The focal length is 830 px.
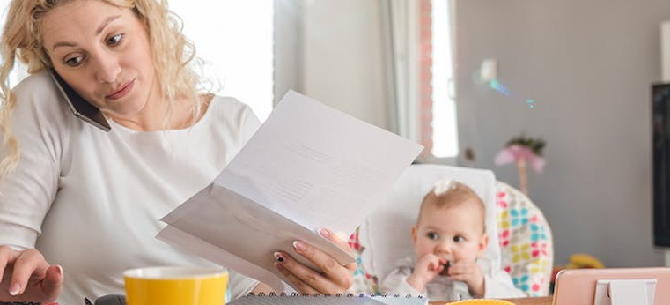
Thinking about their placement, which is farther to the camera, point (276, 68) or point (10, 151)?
point (276, 68)

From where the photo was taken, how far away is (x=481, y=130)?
416 cm

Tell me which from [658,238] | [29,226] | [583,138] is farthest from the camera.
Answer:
[583,138]

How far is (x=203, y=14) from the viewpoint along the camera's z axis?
4580 mm

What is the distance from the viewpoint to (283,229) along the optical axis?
0.98 meters

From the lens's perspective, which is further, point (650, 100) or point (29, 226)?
point (650, 100)

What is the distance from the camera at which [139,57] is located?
1.33 m

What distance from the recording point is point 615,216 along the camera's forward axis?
3.32 m

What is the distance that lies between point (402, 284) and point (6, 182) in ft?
3.22

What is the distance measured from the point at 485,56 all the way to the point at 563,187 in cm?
82

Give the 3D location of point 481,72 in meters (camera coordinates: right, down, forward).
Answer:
(0.72, -0.39, 4.10)

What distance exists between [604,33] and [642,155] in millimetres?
533

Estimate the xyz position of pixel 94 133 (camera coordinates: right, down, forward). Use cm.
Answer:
(-39, -3, 133)

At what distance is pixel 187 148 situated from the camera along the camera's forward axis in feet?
4.57

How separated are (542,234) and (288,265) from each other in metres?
1.27

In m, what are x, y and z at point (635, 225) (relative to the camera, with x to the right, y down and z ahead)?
(1.15, 0.28, 3.22)

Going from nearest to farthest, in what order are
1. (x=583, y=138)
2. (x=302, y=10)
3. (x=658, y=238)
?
1. (x=658, y=238)
2. (x=583, y=138)
3. (x=302, y=10)

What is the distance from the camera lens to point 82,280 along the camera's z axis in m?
1.30

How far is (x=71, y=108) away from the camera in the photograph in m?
1.28

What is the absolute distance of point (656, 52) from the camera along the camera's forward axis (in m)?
3.09

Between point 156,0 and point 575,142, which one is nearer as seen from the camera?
point 156,0

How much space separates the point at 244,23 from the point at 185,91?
3.34 m

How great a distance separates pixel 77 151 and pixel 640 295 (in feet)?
2.79
